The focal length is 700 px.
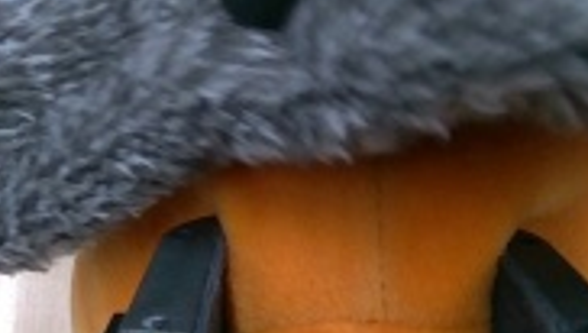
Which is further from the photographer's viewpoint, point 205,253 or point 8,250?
point 8,250

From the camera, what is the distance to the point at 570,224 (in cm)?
9.5

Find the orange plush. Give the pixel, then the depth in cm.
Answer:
(386, 318), 8.4 cm

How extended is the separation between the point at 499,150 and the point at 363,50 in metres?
0.023

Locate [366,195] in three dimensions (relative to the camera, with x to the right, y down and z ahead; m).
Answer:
(0.009, 0.004, 0.086)

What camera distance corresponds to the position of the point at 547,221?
0.094 m

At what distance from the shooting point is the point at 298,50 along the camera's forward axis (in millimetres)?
82

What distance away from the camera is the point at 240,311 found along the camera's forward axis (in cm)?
8.8

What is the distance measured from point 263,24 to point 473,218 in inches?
1.35

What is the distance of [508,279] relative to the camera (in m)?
0.084

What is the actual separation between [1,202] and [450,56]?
7.3 cm

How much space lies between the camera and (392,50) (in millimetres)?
75

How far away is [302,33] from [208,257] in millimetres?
28

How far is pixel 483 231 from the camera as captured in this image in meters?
0.087

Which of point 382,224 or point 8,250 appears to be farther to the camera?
point 8,250

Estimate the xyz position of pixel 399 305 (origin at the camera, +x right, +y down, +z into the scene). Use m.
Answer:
(0.013, 0.017, 0.084)

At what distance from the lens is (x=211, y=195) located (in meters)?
0.091
